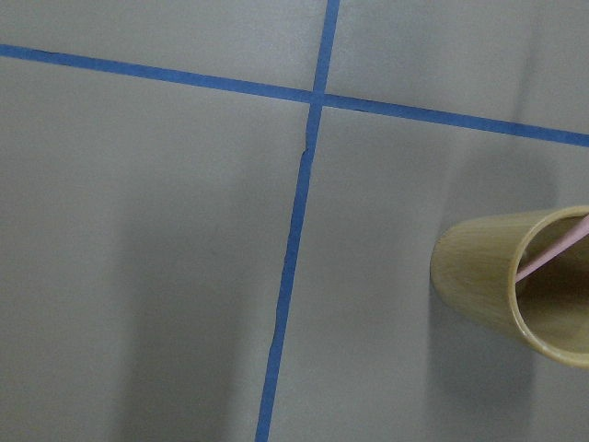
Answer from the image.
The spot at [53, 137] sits 35.2 centimetres from the camera.
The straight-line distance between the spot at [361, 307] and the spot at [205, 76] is 22.8 centimetres.
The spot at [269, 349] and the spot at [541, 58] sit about 32.8 centimetres from each other.
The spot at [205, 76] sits 35.2 centimetres from the camera.
